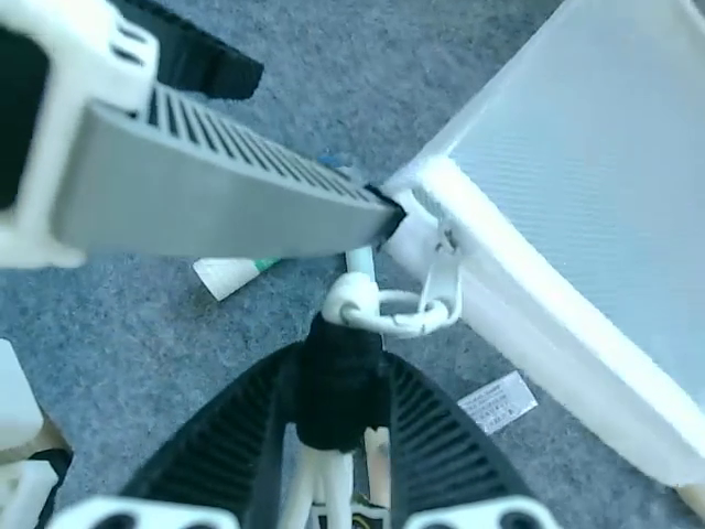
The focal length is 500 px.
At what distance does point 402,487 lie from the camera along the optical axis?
0.268 feet

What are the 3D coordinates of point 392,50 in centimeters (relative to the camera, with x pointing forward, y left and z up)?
(27.5, -1.5, 11.9)

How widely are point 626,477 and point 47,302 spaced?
9.87 inches

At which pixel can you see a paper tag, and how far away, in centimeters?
(496, 402), 19.6 centimeters

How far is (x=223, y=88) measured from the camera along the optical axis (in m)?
0.14

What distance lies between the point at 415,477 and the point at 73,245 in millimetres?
67

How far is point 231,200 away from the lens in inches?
3.33

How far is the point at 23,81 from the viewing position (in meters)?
0.06

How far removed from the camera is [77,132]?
6.9 centimetres

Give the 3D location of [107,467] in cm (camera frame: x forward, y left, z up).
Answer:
(19.3, 10.0, -7.9)

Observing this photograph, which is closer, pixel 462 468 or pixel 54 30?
pixel 54 30

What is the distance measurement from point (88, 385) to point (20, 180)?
0.532 feet

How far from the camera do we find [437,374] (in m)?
0.21

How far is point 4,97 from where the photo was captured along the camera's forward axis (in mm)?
64

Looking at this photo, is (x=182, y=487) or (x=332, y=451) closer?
(x=182, y=487)

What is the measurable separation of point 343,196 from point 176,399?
13.9 cm

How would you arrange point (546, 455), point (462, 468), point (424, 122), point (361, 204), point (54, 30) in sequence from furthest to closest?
1. point (424, 122)
2. point (546, 455)
3. point (361, 204)
4. point (462, 468)
5. point (54, 30)

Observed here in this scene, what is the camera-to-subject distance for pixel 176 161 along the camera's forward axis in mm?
75
